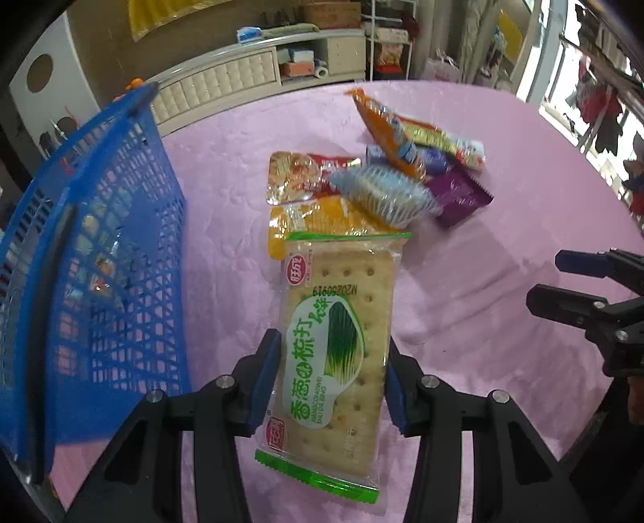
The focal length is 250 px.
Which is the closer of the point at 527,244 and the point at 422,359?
the point at 422,359

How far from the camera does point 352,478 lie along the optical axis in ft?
0.233

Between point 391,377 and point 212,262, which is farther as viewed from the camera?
point 212,262

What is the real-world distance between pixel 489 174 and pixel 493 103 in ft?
0.890

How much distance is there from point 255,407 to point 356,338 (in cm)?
4.3

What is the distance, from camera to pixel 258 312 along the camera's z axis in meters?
0.138

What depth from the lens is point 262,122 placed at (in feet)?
0.792

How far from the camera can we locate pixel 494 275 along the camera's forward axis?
0.140m

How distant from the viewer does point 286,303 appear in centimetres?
10.5

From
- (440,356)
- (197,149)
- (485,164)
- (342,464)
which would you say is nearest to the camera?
(342,464)

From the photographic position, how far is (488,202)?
0.536 ft

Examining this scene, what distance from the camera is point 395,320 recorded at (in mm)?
132

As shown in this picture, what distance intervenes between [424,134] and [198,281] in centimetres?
23.1

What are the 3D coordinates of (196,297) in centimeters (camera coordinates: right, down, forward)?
(-8.4, 1.9, 14.4)

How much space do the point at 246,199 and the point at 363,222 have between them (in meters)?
0.098

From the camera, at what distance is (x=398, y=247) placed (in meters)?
0.095

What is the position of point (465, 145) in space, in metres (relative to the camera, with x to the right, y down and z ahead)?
(0.140, -0.125, 0.197)

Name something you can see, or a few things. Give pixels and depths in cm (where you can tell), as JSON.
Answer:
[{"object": "cracker pack", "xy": [338, 334], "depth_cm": 9.1}, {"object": "blue basket", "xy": [93, 258]}]
